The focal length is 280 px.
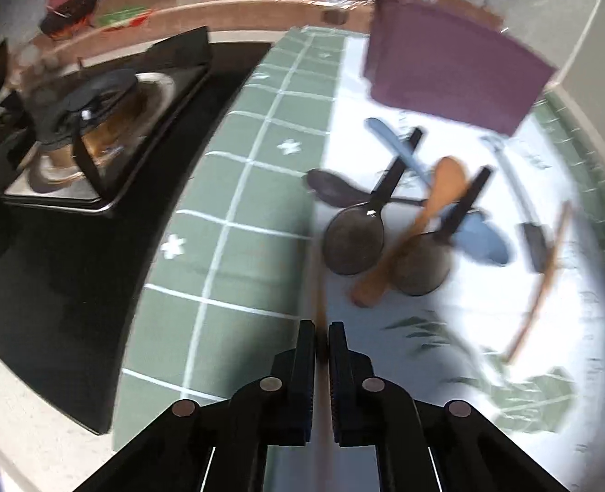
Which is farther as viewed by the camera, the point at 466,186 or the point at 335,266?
the point at 466,186

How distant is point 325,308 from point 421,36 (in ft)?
0.707

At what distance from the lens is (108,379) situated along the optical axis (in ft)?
0.363

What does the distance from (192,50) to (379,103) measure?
0.646 feet

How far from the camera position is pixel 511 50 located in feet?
0.480

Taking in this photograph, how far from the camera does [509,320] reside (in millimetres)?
137

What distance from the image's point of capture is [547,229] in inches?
6.96

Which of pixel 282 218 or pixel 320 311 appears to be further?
pixel 282 218

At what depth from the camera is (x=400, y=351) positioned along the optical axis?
5.12 inches

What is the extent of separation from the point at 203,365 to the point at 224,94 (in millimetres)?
221

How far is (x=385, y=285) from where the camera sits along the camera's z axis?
0.145 meters

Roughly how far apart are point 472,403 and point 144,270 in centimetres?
19.8

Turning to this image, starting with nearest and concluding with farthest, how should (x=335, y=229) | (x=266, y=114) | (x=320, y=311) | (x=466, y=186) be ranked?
1. (x=320, y=311)
2. (x=335, y=229)
3. (x=466, y=186)
4. (x=266, y=114)

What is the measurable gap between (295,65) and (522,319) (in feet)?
1.017

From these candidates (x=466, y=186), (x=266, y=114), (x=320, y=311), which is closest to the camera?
(x=320, y=311)

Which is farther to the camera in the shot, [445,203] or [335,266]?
[445,203]

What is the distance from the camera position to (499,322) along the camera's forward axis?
13.7 cm

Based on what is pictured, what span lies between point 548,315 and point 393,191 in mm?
148

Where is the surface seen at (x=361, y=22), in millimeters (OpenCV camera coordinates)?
(78, -322, 302)

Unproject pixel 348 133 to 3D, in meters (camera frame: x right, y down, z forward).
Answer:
(0.035, -0.089, 0.208)

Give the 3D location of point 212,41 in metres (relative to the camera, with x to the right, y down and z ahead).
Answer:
(-0.133, -0.292, 0.308)

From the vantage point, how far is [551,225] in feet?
0.589

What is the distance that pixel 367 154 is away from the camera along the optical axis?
19.8 cm
